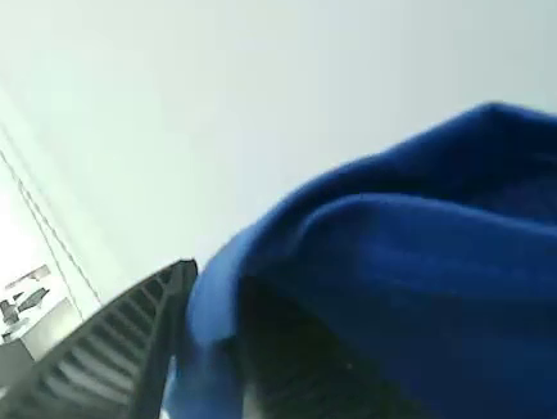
The point at (114,255) is farther from the camera than the point at (256,61) by 9.2 centimeters.
In this photo, of the point at (69,368) and the point at (241,162), the one closer to the camera is the point at (69,368).
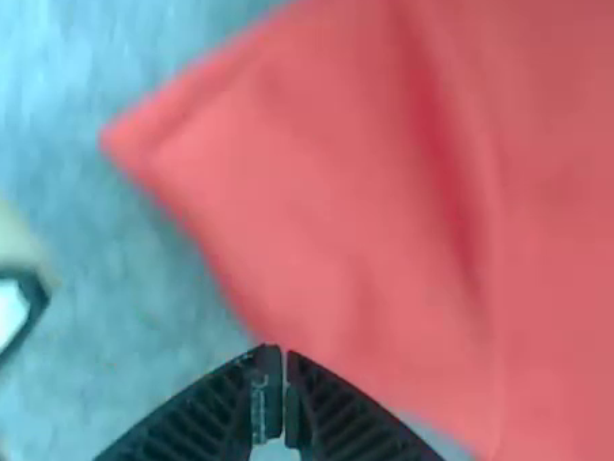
In this photo, of the point at (250,49) and the red shirt at (530,210), the one closer to the camera is the point at (250,49).
